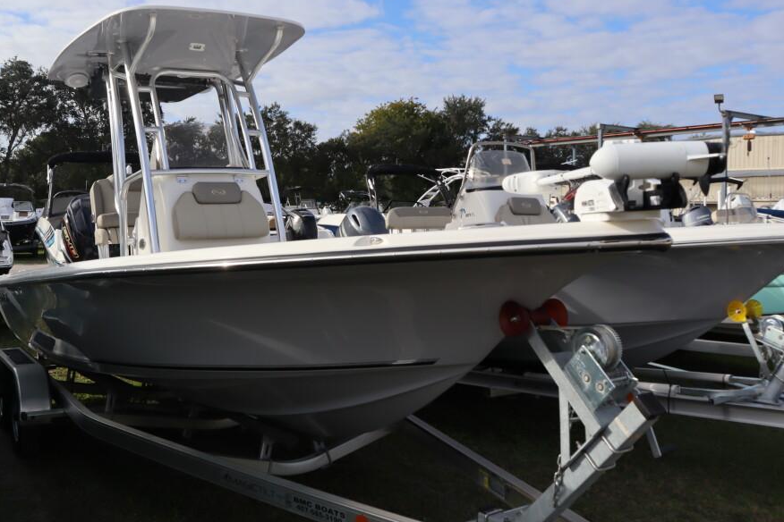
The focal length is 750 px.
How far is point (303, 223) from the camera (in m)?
4.695
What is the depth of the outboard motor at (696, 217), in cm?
617.6
